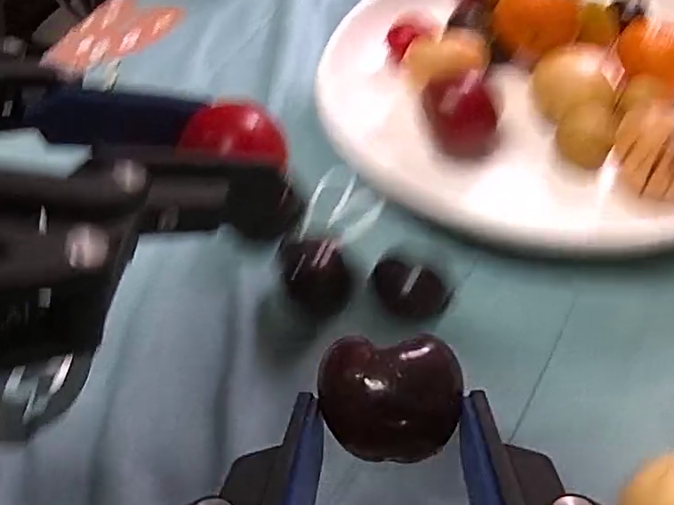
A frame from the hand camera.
the dark round fruit located at (409, 289) - width: 2.2 cm.
Euclidean distance the dark round fruit located at (409, 289) to the white plate located at (517, 197): 6.9 cm.
closest to lens, the dark round fruit located at (409, 289) or the red tomato located at (241, 129): The red tomato.
sensor-to-white plate distance: 23.8 cm.
the dark round fruit located at (409, 289) size along longest axis: 3.3 cm.
